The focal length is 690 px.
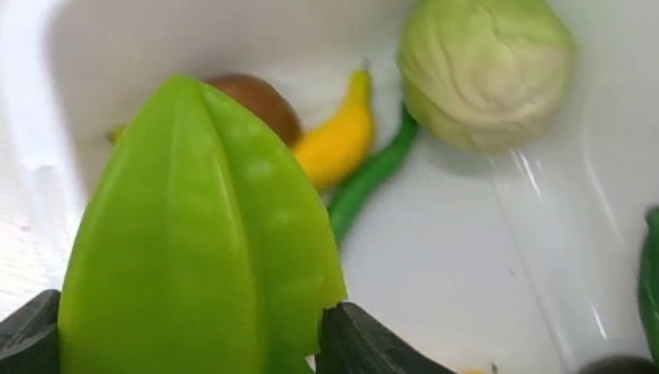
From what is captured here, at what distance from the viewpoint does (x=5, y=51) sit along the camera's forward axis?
0.272 meters

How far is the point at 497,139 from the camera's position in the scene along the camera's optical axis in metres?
0.399

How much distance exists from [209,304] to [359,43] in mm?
342

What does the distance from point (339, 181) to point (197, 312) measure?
0.302 meters

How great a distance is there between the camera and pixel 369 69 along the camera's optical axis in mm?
455

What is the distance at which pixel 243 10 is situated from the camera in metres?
0.357

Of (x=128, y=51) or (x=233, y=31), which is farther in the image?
(x=233, y=31)

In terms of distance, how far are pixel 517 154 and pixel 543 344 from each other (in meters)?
0.118

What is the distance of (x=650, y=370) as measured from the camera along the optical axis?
399 mm

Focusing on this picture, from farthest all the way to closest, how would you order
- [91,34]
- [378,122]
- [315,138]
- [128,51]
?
[378,122] → [315,138] → [128,51] → [91,34]

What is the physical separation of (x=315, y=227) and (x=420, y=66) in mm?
273

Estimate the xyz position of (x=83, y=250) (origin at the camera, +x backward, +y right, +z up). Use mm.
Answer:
(-120, -45, -11)

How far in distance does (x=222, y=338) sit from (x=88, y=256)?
0.094 ft

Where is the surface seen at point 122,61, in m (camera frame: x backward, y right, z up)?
(-0.344, -0.106, 0.064)

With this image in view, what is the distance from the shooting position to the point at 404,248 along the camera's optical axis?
43.3cm

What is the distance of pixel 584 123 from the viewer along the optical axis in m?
0.433

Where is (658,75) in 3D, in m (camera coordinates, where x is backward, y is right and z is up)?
(-0.382, 0.163, 0.055)

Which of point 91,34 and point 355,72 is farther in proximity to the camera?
point 355,72

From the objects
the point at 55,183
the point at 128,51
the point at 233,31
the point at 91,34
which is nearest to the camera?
the point at 55,183

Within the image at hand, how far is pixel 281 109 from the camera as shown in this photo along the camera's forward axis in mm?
395

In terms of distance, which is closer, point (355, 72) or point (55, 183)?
point (55, 183)

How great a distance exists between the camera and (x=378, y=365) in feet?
0.336

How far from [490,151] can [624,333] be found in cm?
13.6
